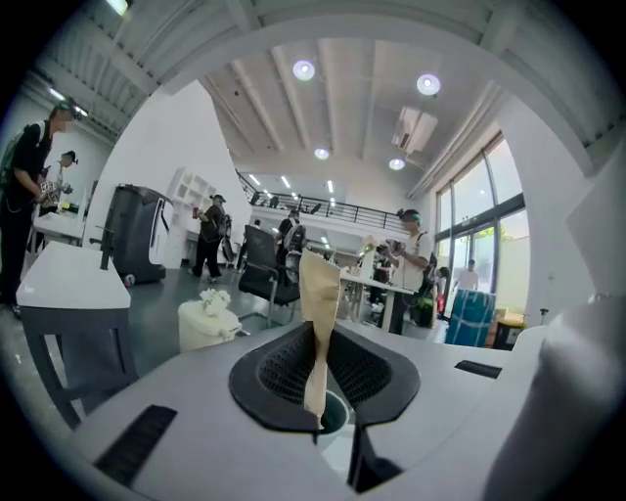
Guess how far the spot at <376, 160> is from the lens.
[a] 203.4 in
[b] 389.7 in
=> [a]
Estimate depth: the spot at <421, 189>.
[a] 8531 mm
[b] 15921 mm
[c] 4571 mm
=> [c]
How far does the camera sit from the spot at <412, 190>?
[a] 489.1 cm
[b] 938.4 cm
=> [a]
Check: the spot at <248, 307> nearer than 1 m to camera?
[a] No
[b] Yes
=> [a]
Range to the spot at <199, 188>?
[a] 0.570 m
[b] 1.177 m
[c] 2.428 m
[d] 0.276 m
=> [c]
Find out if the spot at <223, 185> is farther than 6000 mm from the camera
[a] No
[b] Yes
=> [a]
